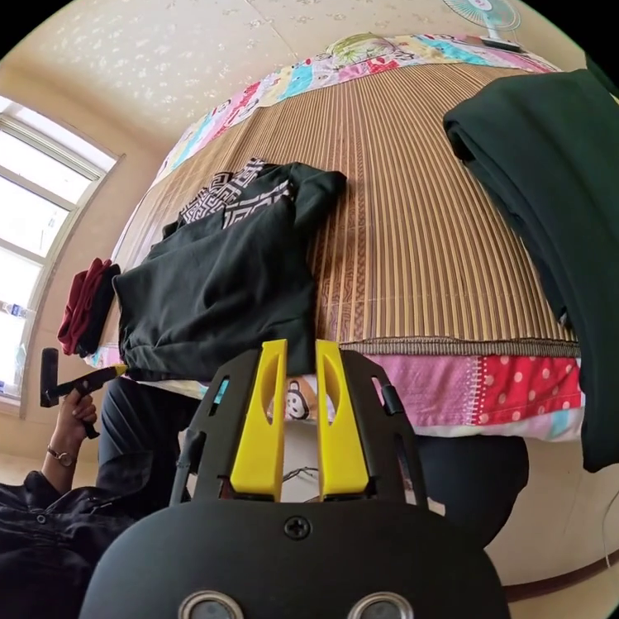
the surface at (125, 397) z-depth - 43.4cm.
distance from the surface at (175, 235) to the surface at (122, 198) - 144.1cm.
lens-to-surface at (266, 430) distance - 6.8cm.
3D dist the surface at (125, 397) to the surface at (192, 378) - 33.8cm.
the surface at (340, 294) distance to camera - 23.6cm.
